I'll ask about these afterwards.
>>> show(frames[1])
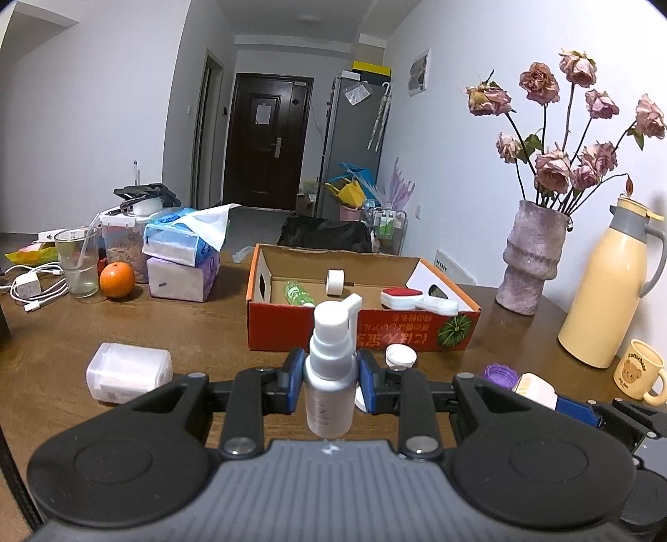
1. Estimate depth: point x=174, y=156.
Approximately 2.53 m
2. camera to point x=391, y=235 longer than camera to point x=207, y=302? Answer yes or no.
Yes
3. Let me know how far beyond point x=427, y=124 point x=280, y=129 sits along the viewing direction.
Approximately 2.44 m
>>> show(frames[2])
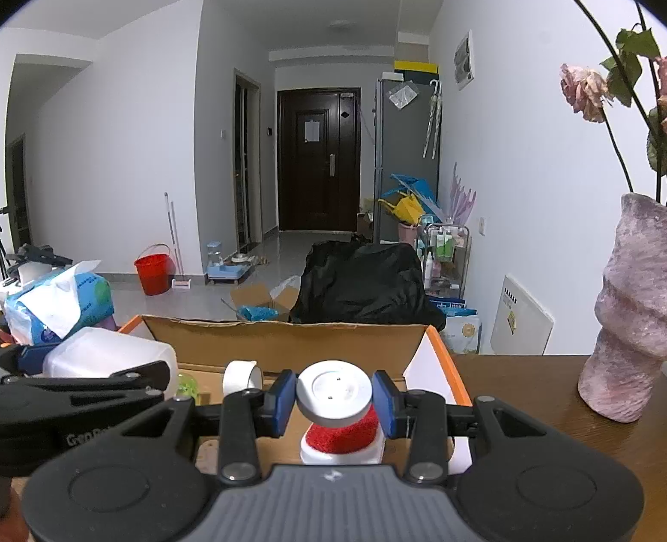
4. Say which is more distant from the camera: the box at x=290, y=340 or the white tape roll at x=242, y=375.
The box
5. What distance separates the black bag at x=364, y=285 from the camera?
Approximately 1.35 m
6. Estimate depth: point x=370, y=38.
Approximately 3.25 m
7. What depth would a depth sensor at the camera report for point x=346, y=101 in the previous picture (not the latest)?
Approximately 2.69 m
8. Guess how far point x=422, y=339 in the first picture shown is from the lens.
Approximately 0.42 m
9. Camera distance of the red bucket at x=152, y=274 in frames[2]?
Approximately 2.40 m
